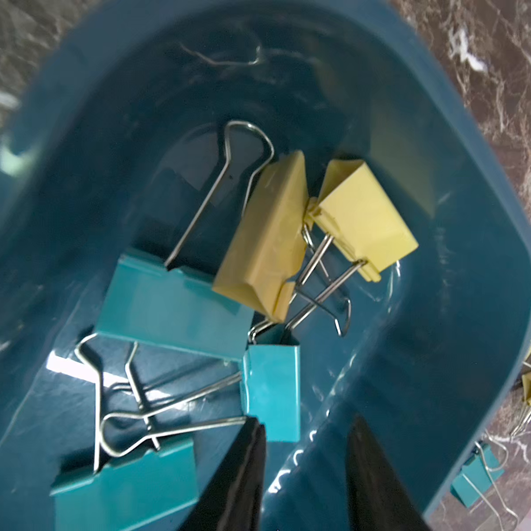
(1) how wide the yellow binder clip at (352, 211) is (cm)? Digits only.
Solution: 2.5
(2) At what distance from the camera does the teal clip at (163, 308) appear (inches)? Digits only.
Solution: 3.9
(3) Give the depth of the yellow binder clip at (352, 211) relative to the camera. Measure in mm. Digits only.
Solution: 113
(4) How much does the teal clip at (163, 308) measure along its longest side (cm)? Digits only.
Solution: 4.8
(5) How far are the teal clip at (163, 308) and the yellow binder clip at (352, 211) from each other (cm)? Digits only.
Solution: 7.4
